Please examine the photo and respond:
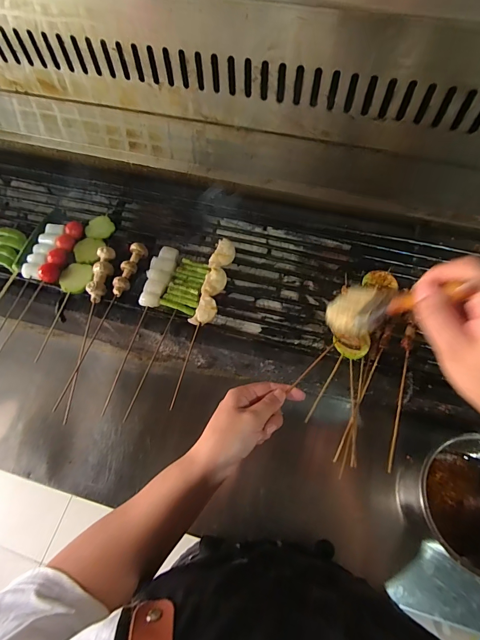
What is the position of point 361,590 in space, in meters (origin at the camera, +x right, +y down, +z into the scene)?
(0.103, 0.229, 0.298)

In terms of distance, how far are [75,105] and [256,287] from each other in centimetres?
38.6

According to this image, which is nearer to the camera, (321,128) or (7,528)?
(321,128)

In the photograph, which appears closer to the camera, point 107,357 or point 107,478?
point 107,478

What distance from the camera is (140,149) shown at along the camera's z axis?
567mm

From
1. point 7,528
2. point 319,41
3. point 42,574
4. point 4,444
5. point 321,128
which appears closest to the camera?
point 42,574

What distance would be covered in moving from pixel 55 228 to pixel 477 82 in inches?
21.99

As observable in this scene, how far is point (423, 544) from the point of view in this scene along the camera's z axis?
0.474m

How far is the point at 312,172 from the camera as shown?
51.5 cm

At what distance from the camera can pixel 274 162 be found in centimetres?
51.7

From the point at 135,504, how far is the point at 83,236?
37.5 centimetres

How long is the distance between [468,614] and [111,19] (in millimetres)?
838

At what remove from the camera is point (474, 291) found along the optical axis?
0.781 feet

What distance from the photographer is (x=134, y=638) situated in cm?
20.6

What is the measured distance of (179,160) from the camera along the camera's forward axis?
1.846ft

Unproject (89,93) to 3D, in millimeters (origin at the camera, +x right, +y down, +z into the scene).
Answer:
(-211, -317, 493)

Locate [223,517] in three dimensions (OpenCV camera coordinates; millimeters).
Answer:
(-23, 281, 500)

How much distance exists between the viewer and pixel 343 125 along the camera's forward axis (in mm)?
439

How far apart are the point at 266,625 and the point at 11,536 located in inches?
67.11

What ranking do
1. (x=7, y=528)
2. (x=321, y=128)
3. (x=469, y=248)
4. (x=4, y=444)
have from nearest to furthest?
(x=321, y=128) → (x=469, y=248) → (x=4, y=444) → (x=7, y=528)

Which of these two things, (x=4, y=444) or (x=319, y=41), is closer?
(x=319, y=41)

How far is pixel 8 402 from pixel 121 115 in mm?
498

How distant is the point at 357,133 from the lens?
0.442 m
